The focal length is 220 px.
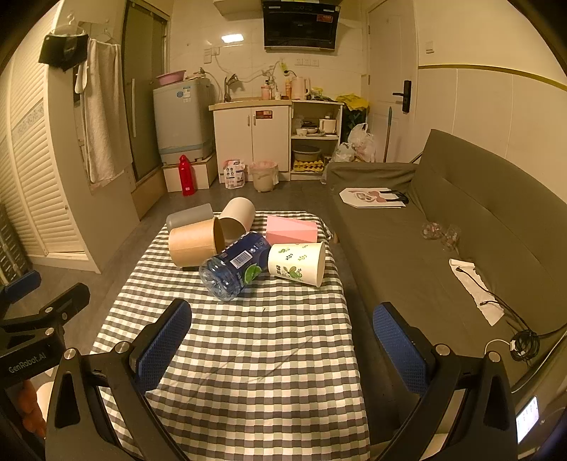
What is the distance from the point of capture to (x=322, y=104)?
1854mm

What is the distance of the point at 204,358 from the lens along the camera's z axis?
0.784 ft

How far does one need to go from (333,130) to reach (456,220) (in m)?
1.599

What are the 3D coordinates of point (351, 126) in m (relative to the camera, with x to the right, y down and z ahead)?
(0.664, -1.096, 1.893)

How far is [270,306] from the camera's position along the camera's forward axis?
1.029 ft

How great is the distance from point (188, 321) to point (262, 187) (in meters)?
1.834

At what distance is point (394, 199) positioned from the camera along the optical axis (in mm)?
1062

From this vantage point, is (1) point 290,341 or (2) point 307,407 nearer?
(2) point 307,407

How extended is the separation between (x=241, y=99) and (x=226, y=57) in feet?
1.820

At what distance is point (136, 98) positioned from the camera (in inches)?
48.04

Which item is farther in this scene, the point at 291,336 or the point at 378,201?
the point at 378,201

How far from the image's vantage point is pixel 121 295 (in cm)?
30.8

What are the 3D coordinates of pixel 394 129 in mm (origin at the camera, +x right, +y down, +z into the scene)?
(889, -870, 1443)

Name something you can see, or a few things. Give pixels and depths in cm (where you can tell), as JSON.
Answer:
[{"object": "clear ribbed plastic bottle", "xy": [234, 270]}, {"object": "checkered tablecloth", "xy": [248, 355], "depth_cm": 24.8}, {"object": "faceted pink box", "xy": [291, 229], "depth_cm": 39.5}, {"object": "smooth kraft-brown cylinder", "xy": [193, 245], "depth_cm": 33.9}, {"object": "matte grey cylinder", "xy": [188, 215], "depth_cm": 41.6}, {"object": "paper cup", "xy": [299, 263], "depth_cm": 31.9}]

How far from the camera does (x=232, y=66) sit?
1731mm

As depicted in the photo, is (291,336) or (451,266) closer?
(291,336)

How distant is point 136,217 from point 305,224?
161.0cm

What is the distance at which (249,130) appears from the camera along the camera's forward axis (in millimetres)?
1815
